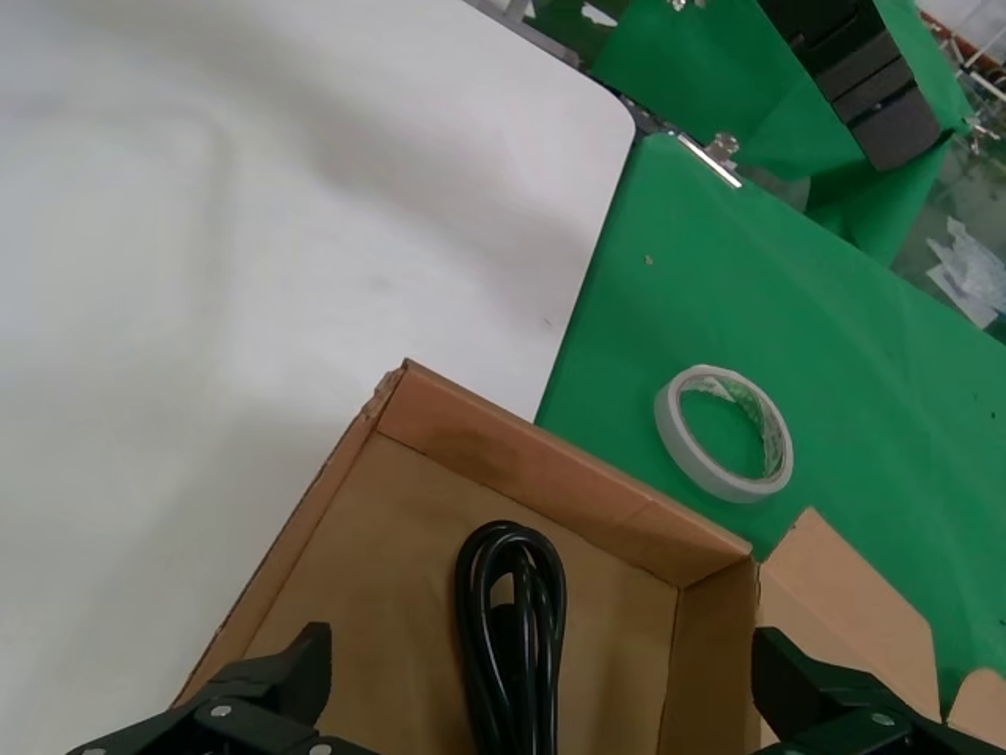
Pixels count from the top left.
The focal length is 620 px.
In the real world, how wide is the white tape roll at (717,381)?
about 90 mm
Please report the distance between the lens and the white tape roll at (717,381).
about 407 mm
